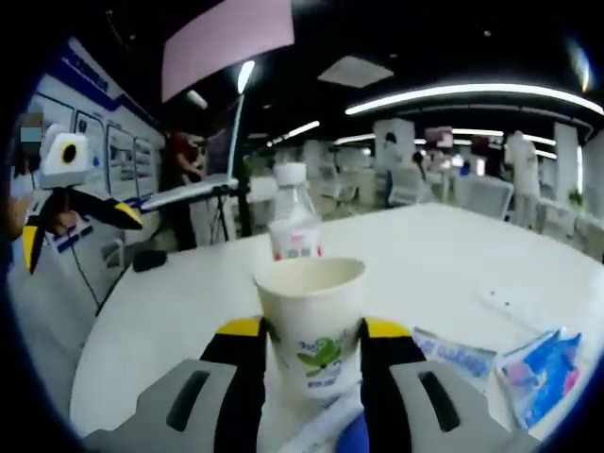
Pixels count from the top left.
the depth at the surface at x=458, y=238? 16.7 inches.
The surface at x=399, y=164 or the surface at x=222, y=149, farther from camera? The surface at x=399, y=164.
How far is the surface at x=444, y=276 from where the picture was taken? 11.0 inches.
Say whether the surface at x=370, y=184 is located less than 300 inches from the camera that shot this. Yes.
